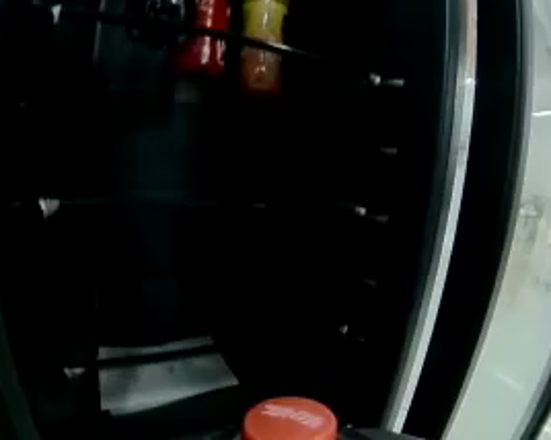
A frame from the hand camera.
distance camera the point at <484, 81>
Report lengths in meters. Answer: 0.237 m.
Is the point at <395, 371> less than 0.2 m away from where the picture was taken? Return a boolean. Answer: False
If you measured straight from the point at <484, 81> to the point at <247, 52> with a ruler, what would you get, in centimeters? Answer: 28.9 cm.
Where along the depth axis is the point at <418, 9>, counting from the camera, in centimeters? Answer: 27.3 cm.
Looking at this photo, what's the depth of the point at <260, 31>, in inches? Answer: 15.6 in.
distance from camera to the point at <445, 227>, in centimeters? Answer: 27.8 cm.
